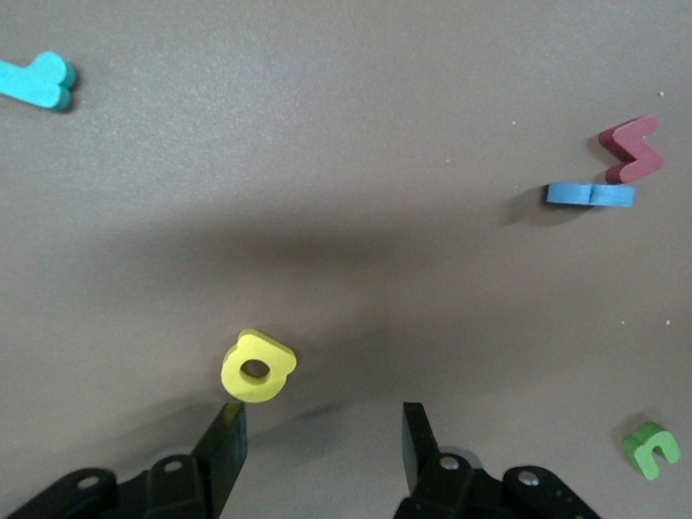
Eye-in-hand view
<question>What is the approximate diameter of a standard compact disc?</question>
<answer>A standard compact disc is approximately 12 centimetres in diameter.</answer>
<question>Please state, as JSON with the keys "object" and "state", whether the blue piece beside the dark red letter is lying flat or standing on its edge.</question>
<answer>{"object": "blue piece", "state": "standing on its edge"}</answer>
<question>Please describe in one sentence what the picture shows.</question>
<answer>The picture shows several colourful letter-shaped pieces scattered on a plain grey surface, with the two black fingers of a gripper visible at the bottom edge.</answer>
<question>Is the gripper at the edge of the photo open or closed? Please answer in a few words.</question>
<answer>The gripper is open.</answer>
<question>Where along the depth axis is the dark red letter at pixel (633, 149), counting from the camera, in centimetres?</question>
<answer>17.6</answer>
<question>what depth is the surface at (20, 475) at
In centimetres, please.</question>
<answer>15.5</answer>
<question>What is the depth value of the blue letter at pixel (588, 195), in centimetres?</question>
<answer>15.9</answer>
